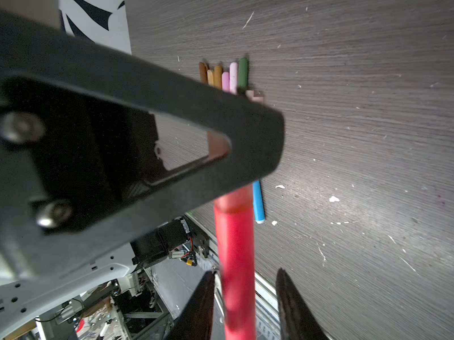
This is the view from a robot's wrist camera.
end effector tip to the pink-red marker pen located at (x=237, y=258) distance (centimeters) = 2.7
